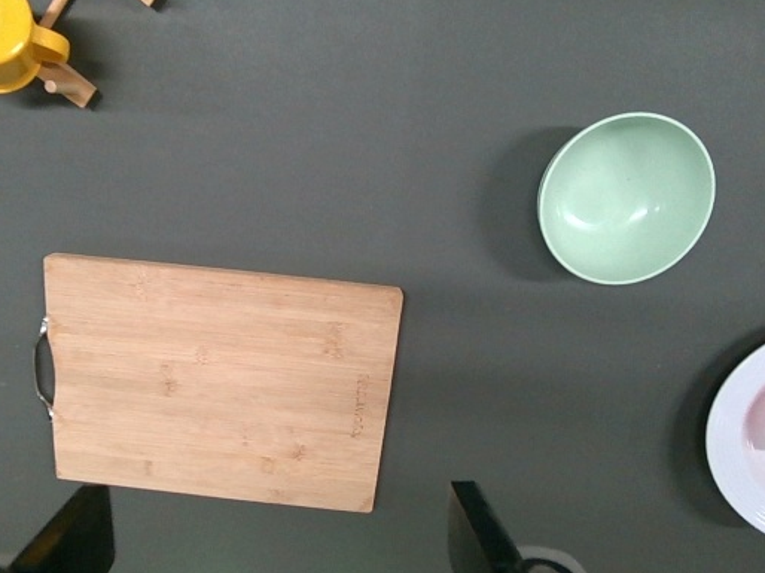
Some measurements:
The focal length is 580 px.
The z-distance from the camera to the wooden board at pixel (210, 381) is 0.55 metres.
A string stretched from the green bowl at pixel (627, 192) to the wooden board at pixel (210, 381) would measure 0.41 metres.
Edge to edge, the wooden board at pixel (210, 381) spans 0.33 metres.
